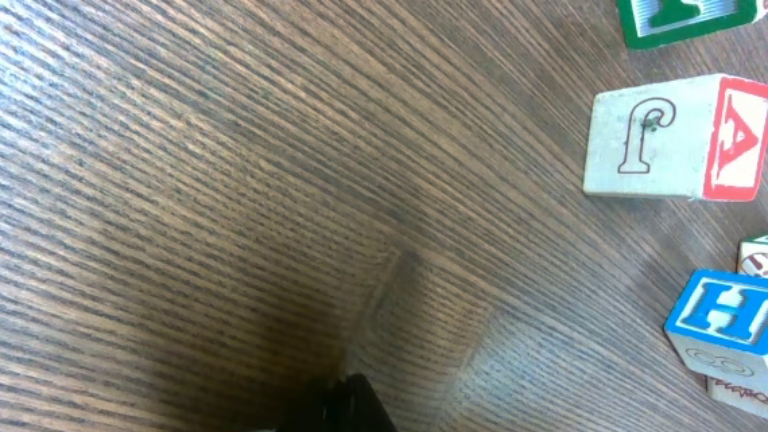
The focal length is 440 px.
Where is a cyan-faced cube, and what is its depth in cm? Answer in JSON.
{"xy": [677, 136], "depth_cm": 11.0}
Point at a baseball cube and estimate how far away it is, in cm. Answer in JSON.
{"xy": [718, 318], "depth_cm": 15.5}
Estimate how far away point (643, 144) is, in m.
0.12
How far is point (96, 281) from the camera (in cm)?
7.7
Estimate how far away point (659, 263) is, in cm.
15.8
